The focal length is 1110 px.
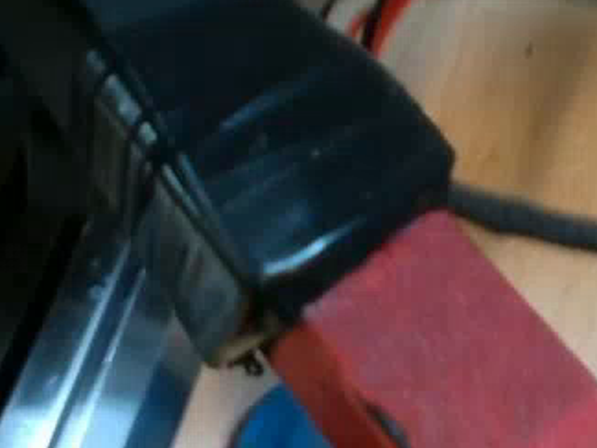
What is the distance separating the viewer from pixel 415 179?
0.454 ft

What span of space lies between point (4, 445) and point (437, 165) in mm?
123

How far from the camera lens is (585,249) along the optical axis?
1.099 feet

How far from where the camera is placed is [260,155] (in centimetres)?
13.6

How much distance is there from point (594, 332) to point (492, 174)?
0.055 metres

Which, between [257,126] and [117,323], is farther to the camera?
[117,323]

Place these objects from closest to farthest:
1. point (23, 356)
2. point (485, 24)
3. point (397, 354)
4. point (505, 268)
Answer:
point (397, 354)
point (23, 356)
point (505, 268)
point (485, 24)

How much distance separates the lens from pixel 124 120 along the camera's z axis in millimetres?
138

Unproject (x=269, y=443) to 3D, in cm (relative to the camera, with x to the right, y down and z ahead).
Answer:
(-0.7, 5.2, 26.2)

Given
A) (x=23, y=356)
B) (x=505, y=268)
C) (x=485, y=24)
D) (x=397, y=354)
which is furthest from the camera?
(x=485, y=24)

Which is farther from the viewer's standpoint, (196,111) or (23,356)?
(23,356)

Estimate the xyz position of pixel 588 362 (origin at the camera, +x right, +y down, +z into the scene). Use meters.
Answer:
(0.082, 0.039, 0.320)

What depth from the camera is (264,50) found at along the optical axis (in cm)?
14.3

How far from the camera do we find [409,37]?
1.161 ft

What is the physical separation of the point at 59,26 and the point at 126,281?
0.102 metres

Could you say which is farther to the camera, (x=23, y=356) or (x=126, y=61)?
(x=23, y=356)

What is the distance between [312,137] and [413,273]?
0.021 m

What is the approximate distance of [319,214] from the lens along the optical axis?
0.438ft

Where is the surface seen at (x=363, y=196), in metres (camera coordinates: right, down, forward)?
(0.008, -0.003, 0.136)

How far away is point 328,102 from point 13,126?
0.129m

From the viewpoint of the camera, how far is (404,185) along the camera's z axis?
13.8cm

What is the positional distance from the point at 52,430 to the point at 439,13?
19.7 cm

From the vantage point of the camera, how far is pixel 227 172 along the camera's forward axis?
5.28 inches
